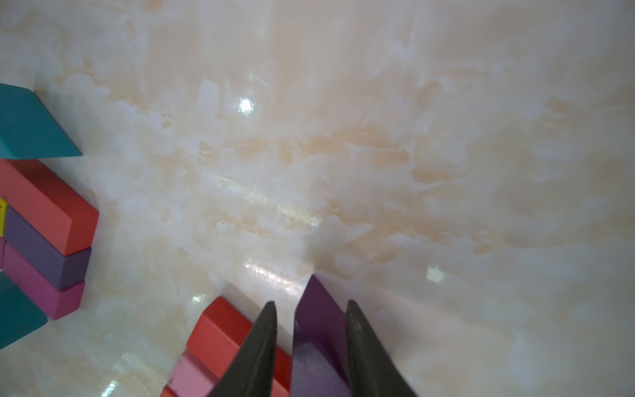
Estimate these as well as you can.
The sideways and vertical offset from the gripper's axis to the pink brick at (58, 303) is 17.9 centimeters to the left and 4.9 centimeters down.
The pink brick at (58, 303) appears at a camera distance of 15.7 centimeters.
